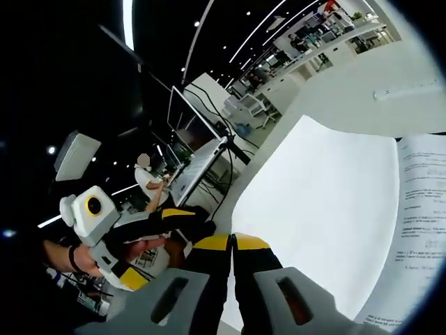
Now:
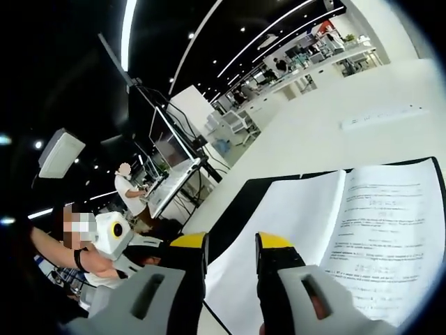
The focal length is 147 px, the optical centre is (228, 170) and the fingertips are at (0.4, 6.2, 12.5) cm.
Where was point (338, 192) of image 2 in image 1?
[394, 162]
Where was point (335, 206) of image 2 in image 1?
[395, 176]
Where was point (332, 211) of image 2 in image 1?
[393, 182]
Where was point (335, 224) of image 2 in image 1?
[399, 196]
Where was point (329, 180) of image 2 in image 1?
[380, 149]
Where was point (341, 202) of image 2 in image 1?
[399, 172]
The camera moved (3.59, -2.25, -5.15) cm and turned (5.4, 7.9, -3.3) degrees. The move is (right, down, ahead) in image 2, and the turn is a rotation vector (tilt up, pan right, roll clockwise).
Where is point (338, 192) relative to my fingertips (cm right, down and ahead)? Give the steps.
Same point in image 1: (394, 162)
Lens distortion: too large to triangulate
Depth ~ 17.6 cm
Right of the camera ~ 16.6 cm
Down from the camera ~ 3.4 cm
Offset = (right, down, depth) - fingertips = (16.6, 3.4, 17.6) - (0.4, 6.2, 12.5) = (16.2, -2.8, 5.1) cm
Between the fingers? no
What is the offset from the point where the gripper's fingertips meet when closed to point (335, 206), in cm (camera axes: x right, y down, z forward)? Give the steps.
Same point in image 1: (395, 176)
Lens distortion: too large to triangulate
Depth ~ 16.6 cm
Right of the camera ~ 15.3 cm
Down from the camera ~ 5.1 cm
Offset = (right, down, depth) - fingertips = (15.3, 5.1, 16.6) - (0.4, 6.2, 12.5) = (14.9, -1.1, 4.1) cm
Between the fingers? no
